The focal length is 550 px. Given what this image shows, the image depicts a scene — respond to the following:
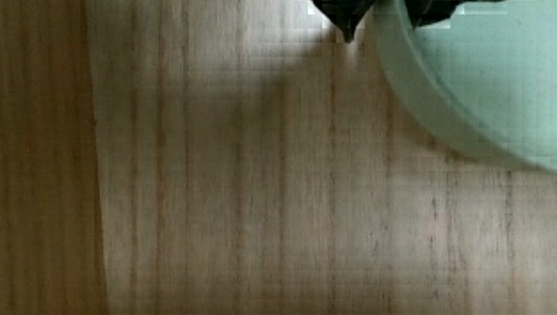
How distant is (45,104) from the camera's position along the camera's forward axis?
0.17m

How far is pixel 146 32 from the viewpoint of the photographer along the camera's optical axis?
0.21 meters

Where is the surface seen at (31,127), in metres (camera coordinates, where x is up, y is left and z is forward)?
(0.009, 0.074, 0.162)

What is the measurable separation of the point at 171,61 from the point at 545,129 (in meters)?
0.14

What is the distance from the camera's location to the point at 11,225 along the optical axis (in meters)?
0.15

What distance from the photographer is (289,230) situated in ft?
0.68

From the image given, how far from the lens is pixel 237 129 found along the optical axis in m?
0.21

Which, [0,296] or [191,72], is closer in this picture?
[0,296]

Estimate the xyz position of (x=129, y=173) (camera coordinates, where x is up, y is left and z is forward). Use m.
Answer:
(-0.006, 0.057, 0.210)

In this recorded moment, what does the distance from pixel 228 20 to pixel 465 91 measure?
3.56 inches

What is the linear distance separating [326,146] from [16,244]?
110mm

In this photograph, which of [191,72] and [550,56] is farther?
[191,72]

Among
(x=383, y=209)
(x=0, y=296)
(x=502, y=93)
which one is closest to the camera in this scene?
(x=0, y=296)

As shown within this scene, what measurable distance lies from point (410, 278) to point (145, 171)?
0.11 metres

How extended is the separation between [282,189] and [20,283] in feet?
0.31

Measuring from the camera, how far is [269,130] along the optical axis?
0.684 ft

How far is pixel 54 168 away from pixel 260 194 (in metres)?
0.07

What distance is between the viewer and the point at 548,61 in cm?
18.6

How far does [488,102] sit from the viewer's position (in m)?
0.18

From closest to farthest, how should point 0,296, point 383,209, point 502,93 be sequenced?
point 0,296 → point 502,93 → point 383,209

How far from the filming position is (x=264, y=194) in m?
0.21

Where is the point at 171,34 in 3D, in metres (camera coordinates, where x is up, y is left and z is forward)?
(0.047, 0.041, 0.210)
